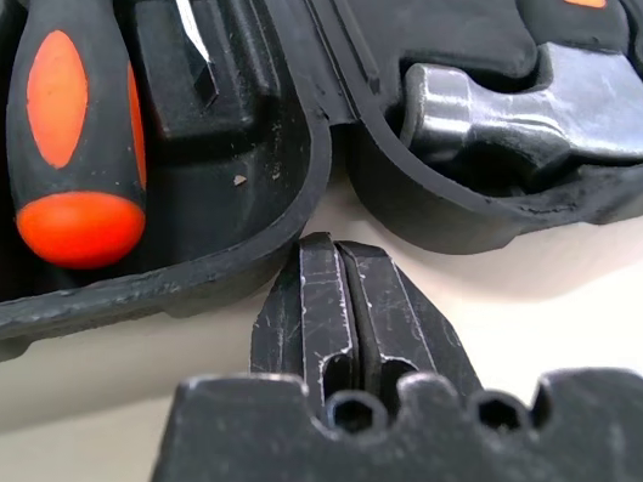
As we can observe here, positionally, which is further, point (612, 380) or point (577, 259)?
point (577, 259)

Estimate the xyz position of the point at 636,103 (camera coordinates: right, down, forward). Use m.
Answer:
(0.079, -0.035, 0.123)

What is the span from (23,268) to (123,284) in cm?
3.5

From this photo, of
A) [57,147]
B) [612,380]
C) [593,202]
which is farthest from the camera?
[593,202]

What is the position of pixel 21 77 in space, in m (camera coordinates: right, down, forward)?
(-0.060, -0.033, 0.092)

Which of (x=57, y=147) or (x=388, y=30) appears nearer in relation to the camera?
(x=57, y=147)

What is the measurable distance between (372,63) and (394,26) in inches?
0.75

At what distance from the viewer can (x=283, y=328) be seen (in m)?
0.07

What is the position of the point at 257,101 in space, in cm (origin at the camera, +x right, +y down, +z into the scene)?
(-1.5, -3.3, 11.3)

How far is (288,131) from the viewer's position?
0.11m

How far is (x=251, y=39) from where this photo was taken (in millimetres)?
115

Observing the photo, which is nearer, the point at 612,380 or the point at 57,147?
the point at 612,380

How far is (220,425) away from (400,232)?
0.08 metres

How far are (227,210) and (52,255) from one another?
0.133 feet

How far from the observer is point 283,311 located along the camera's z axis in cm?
7.1

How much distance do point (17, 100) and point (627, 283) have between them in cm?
14.9

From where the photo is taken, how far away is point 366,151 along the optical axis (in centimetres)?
10.3

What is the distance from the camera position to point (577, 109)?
0.387ft

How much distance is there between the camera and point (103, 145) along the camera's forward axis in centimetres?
9.0

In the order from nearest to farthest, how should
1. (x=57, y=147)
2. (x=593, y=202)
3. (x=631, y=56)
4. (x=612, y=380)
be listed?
1. (x=612, y=380)
2. (x=57, y=147)
3. (x=593, y=202)
4. (x=631, y=56)

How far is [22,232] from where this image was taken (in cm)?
8.8

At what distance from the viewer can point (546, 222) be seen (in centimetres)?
10.0

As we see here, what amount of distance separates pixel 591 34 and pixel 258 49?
0.09 metres
